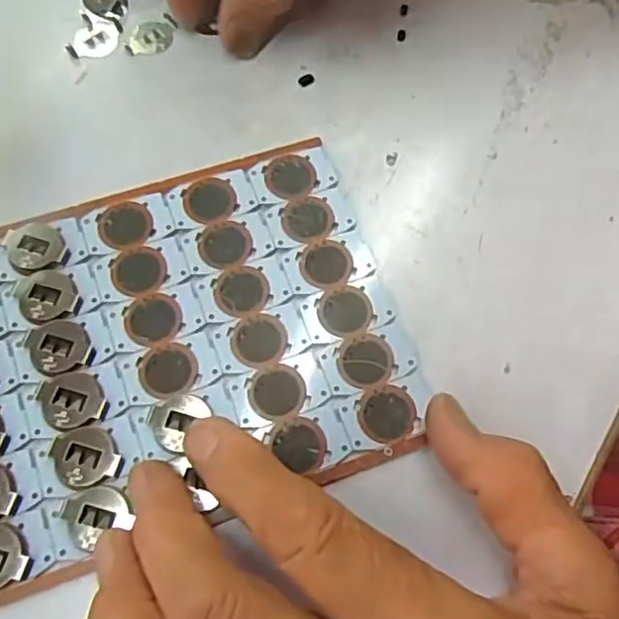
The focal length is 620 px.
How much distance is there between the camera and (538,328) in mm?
211

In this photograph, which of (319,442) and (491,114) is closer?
(319,442)

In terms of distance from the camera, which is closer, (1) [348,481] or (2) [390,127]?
(1) [348,481]

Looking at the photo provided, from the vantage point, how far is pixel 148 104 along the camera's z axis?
239 millimetres

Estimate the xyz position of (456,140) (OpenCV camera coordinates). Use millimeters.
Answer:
(56, -65, 238)

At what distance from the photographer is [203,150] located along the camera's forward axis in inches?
9.23

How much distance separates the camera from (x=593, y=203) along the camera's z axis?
23.0cm

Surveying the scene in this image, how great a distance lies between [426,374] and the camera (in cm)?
20.2

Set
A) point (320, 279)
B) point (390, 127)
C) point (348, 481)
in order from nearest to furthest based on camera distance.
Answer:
point (348, 481), point (320, 279), point (390, 127)

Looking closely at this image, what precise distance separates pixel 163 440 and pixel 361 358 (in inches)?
2.63

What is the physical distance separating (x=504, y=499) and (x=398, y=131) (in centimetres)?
13.9

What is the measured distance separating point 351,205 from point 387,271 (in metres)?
0.03

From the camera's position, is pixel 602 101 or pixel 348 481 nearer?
pixel 348 481

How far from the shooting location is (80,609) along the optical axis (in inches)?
6.99

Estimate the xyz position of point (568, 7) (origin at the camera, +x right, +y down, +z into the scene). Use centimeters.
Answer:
(11.0, -12.8, 26.3)

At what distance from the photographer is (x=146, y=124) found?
0.783 feet

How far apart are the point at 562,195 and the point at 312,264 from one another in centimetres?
9.8

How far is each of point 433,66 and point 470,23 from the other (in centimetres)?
2.9

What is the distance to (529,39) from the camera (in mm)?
256

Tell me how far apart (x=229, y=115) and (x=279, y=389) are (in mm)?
110

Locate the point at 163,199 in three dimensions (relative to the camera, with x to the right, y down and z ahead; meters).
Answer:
(-0.051, -0.039, 0.220)

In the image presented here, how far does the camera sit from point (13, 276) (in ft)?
0.68

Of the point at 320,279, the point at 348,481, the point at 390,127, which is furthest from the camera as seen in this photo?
the point at 390,127
